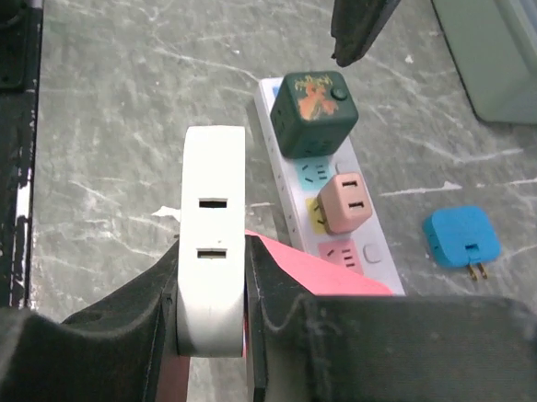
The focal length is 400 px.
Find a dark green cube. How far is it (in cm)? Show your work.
Position in the image: (315, 111)
Edge pixels: (309, 72), (318, 156)
Apparent size = sqrt((318 - 309)**2 + (156 - 72)**2) = 84 px
True size ~ 7.5 cm
Depth = focal length * true size / apparent size = 400 * 7.5 / 84 = 35.7 cm
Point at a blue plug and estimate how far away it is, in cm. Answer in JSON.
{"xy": [464, 245], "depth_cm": 38.4}
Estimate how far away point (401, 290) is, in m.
0.339
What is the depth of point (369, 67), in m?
0.487
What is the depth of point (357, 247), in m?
0.349
